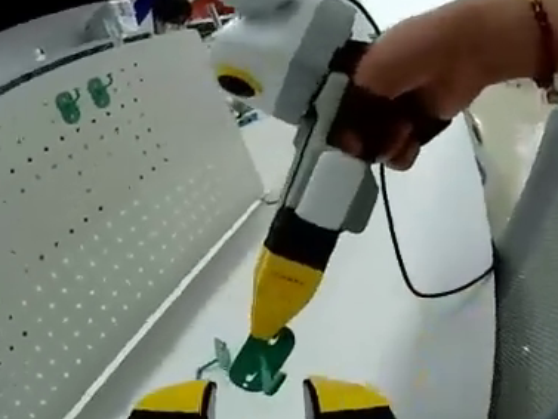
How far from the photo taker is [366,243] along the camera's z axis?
404 mm

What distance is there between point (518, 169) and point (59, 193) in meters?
2.414

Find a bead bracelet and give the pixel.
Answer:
(545, 31)

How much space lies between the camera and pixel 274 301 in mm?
137

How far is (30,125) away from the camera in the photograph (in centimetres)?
27.2

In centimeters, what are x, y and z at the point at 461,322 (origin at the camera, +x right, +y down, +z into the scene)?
(17.5, 10.2, 24.6)

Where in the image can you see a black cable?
(398, 256)

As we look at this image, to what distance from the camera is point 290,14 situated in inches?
5.23

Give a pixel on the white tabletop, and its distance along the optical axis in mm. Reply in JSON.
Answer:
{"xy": [395, 316], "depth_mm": 285}

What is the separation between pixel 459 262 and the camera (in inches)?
12.19

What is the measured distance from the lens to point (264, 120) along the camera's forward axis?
1.408 metres

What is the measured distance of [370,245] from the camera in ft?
1.305

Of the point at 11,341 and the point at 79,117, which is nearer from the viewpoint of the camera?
the point at 11,341

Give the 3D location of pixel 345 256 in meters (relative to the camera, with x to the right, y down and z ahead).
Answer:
(0.087, 0.060, 0.396)

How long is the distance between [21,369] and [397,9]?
5.733 meters

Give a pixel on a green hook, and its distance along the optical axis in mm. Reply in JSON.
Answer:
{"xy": [261, 363], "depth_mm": 144}

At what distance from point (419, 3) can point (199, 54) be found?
5.283 metres

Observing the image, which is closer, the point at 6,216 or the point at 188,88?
the point at 6,216

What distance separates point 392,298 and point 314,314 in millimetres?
88

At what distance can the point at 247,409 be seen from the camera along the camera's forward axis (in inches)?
9.69

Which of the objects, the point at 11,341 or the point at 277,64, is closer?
the point at 277,64
